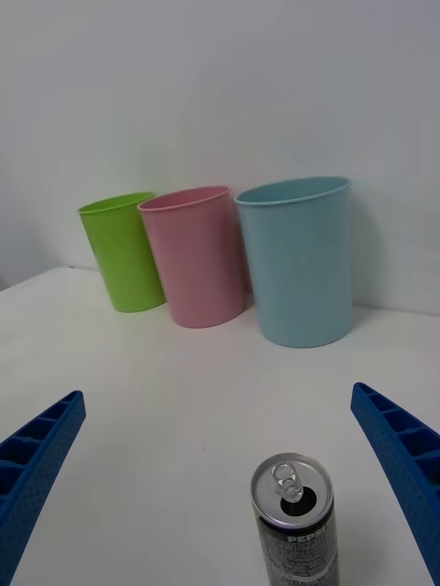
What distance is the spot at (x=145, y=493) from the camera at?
35.7 cm
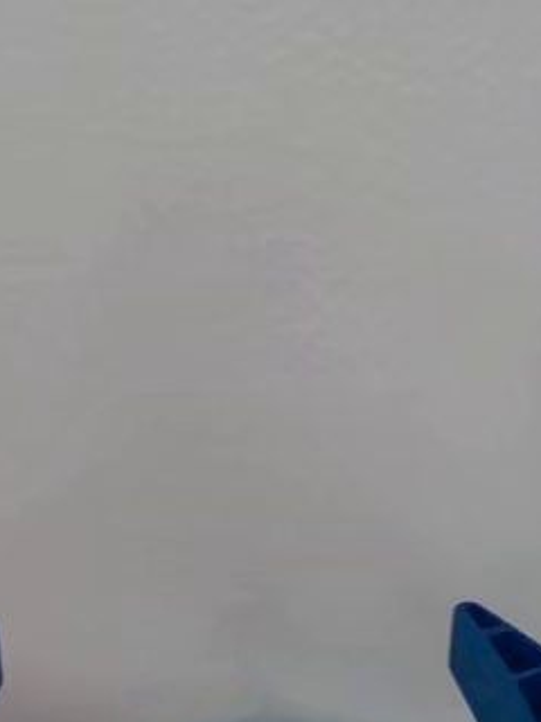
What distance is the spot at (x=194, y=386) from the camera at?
20.3 cm
